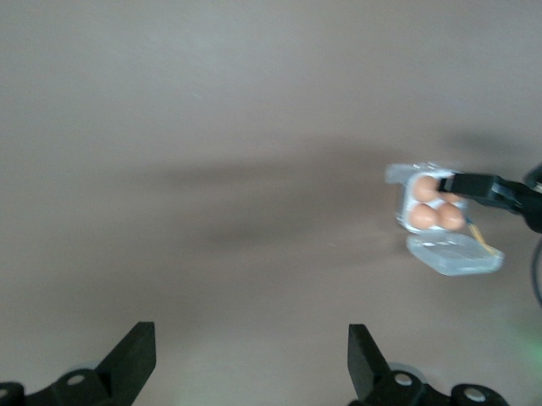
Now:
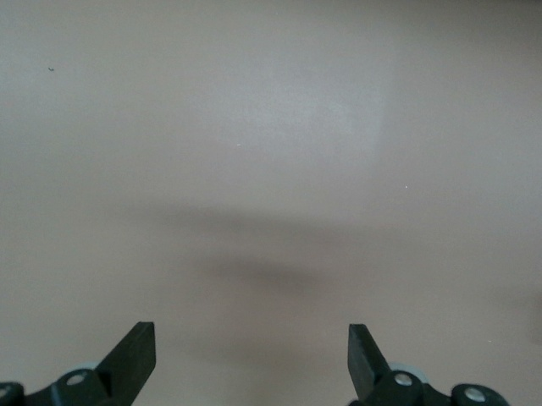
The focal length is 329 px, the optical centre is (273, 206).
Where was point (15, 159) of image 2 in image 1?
out of view
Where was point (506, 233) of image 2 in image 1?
[325, 131]
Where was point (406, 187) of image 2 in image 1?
[202, 100]
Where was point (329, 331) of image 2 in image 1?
[167, 279]
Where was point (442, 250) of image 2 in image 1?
[263, 165]
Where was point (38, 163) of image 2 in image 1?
out of view
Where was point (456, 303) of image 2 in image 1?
[293, 217]
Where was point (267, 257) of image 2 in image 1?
[65, 216]
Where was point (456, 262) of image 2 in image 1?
[282, 174]
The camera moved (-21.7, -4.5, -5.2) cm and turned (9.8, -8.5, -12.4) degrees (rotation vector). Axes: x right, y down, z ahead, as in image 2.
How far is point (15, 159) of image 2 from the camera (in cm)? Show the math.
Match in image 1: out of view, so can't triangulate
Estimated depth ≈ 52.6 cm
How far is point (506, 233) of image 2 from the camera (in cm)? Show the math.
Match in image 1: (325, 131)
Lens distortion: small
Corrected for the turn = (325, 131) rotated by (-9.8, 8.5, 12.4) degrees = (384, 205)
Disparity in x = 384 − 506 = -122 px
Pixels from centre = 384 − 273 = 111 px
Depth = (focal length × move right − pixels from centre × move ahead) ÷ disparity = (329 × (-21.7) − 111 × (-5.2)) ÷ (-122) = (-7139.3 − (-577.2)) ÷ (-122) = -6562.1 ÷ (-122) = 53.8 cm
